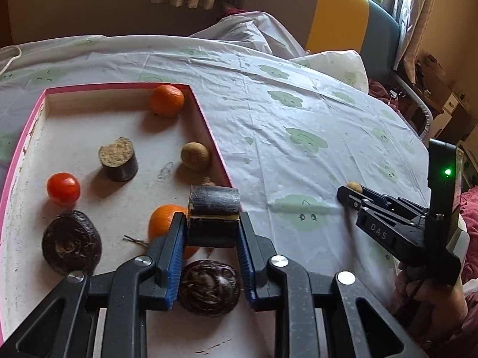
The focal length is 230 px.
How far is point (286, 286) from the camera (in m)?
0.06
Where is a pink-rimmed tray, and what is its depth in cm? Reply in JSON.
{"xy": [21, 145], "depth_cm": 15.6}
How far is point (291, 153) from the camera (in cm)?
27.2
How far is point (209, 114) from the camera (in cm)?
28.7
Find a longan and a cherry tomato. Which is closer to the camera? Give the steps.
Longan: at (196, 156), depth ~ 20.4 cm
Cherry tomato: at (63, 189), depth ~ 14.6 cm
Compare the depths: 14.6 < 20.4
Answer: cherry tomato
